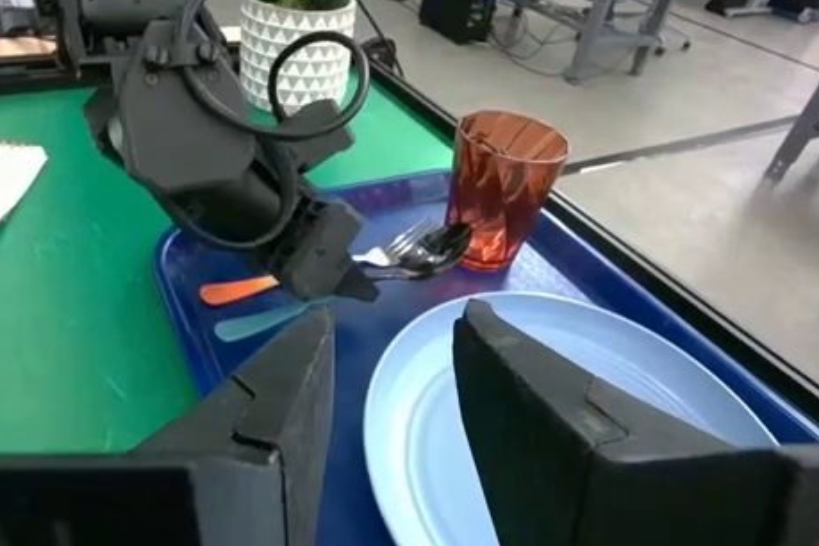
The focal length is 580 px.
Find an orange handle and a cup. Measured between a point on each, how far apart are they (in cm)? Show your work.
Orange handle: at (218, 293), depth ≈ 43.2 cm
Cup: at (484, 186), depth ≈ 45.2 cm
Offset in the image plane ≈ 21.8 cm
Depth offset = 45.2 - 43.2 = 2.0 cm
Total distance = sqrt(offset in the image plane^2 + depth offset^2) = sqrt(21.8^2 + 2.0^2) = 21.9 cm
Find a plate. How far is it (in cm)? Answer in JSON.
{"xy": [420, 463], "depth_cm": 34.1}
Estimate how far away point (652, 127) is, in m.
2.918
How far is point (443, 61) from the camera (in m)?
3.264
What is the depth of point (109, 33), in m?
0.305
